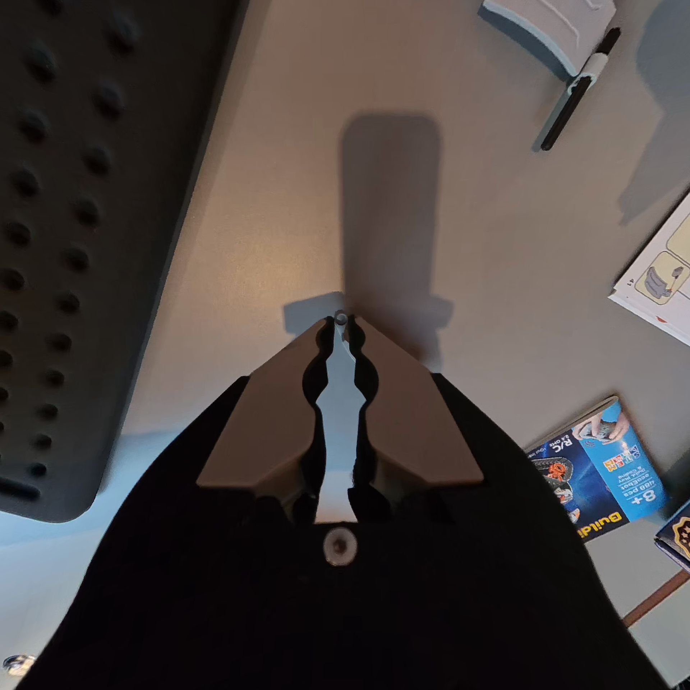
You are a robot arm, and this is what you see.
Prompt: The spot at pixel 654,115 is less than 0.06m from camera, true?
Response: nope

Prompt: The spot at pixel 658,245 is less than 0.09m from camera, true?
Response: nope

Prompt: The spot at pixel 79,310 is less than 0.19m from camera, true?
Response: yep

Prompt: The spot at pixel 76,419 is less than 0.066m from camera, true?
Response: nope

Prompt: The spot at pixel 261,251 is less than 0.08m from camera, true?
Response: nope

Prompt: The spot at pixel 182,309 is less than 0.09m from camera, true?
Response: nope

